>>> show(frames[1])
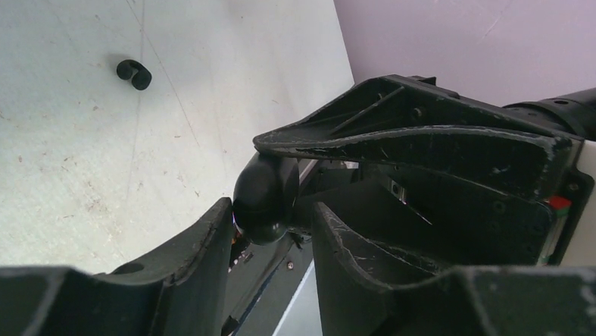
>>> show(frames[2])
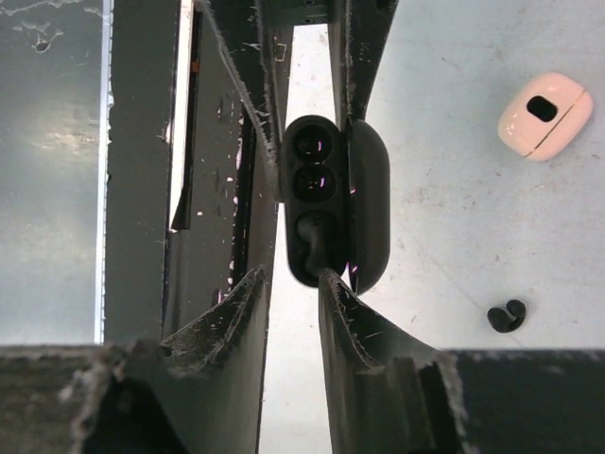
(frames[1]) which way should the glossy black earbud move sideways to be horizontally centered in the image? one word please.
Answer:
right
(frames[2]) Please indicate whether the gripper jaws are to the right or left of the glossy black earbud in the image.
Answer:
left
